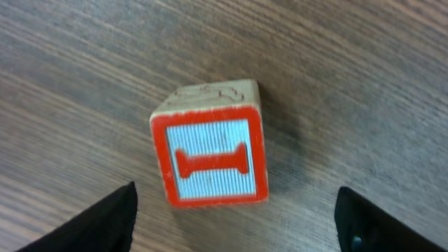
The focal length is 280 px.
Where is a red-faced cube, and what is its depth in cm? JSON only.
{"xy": [205, 121], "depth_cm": 7.1}
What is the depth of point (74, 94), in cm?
10.2
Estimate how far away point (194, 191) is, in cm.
7.8
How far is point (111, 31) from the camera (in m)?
0.095
